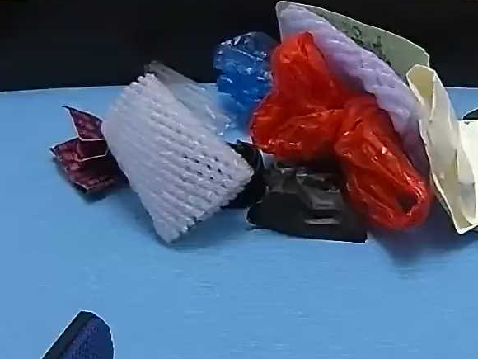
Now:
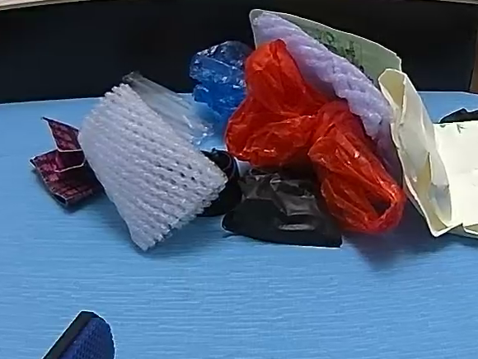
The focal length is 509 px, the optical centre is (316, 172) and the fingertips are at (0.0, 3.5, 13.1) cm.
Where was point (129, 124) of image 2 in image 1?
[155, 114]
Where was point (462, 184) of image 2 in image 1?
out of view
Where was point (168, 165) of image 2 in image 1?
[194, 156]
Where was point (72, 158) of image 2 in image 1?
[93, 148]
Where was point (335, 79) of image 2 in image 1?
[362, 74]
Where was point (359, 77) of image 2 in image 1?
[387, 73]
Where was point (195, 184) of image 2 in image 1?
[222, 176]
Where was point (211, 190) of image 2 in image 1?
[237, 182]
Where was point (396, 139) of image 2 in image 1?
[424, 135]
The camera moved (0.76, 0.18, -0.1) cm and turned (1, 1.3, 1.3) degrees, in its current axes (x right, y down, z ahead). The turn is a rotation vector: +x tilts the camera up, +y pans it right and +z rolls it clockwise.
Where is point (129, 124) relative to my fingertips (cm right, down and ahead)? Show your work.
Match in image 1: (155, 114)
Lens distortion: too large to triangulate
Depth ≈ 27.4 cm
Right of the camera ≈ -10.6 cm
Down from the camera ≈ -2.7 cm
From the fingertips = (right, down, depth) − fingertips = (-10.6, -2.7, 27.4) − (0.0, 3.5, 13.1) = (-10.6, -6.2, 14.3) cm
Would closing now pinch that exact spot? no
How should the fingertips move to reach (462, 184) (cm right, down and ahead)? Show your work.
Match in image 1: out of view, so can't triangulate
Depth ≈ 31.2 cm
Right of the camera ≈ 9.2 cm
Down from the camera ≈ 0.8 cm
From the fingertips = (right, down, depth) − fingertips = (9.2, 0.8, 31.2) − (0.0, 3.5, 13.1) = (9.2, -2.7, 18.1) cm
Would closing now pinch that exact spot? no
